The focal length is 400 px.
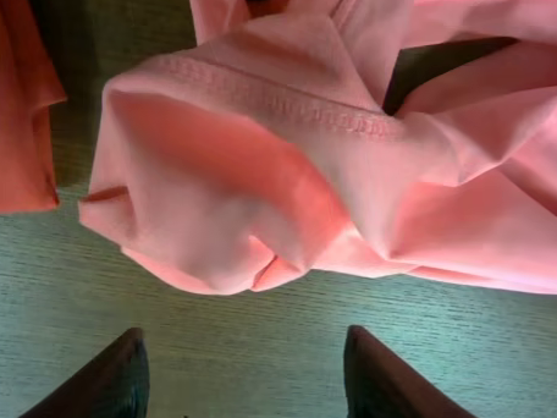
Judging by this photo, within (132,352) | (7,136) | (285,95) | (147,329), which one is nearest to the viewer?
(132,352)

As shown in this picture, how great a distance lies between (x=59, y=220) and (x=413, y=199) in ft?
0.454

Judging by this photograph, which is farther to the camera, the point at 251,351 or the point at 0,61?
the point at 251,351

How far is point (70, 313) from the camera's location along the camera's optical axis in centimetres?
17.4

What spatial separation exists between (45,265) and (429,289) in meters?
0.175

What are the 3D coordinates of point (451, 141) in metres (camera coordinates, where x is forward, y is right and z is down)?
(0.126, 0.053, -0.021)

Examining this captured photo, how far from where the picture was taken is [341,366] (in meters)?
0.203

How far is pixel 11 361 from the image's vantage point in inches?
7.05

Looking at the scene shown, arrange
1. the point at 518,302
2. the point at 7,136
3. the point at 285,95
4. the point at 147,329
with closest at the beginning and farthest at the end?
1. the point at 285,95
2. the point at 7,136
3. the point at 147,329
4. the point at 518,302

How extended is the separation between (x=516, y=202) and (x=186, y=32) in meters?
0.132

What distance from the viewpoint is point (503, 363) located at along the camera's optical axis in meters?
0.216

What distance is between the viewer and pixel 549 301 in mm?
205

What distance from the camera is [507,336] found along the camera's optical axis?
0.209m

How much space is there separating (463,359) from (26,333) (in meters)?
0.217

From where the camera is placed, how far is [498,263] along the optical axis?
14.1cm

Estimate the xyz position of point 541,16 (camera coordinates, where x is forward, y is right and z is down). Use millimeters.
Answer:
(144, 92, -67)

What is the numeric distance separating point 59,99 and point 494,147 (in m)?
0.146

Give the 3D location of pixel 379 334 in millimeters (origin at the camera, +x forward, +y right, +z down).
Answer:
(199, 49, 62)

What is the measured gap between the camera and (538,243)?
144mm

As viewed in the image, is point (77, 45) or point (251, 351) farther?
point (251, 351)

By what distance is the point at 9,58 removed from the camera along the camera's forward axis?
117mm

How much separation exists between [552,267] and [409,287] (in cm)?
5.9

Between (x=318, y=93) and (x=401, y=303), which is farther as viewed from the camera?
(x=401, y=303)
